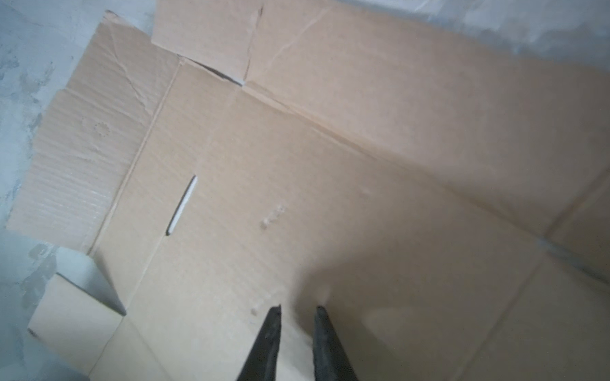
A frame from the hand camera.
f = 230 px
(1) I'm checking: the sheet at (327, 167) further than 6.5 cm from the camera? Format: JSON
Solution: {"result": true}
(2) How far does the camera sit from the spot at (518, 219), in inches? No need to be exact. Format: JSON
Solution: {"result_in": 3}
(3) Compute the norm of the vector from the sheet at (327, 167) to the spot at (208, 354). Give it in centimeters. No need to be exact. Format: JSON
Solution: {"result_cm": 11}
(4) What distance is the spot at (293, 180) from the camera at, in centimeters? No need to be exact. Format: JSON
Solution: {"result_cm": 12}
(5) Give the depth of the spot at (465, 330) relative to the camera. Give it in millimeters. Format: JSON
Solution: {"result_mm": 86}
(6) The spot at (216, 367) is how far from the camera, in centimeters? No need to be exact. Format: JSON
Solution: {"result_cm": 12}
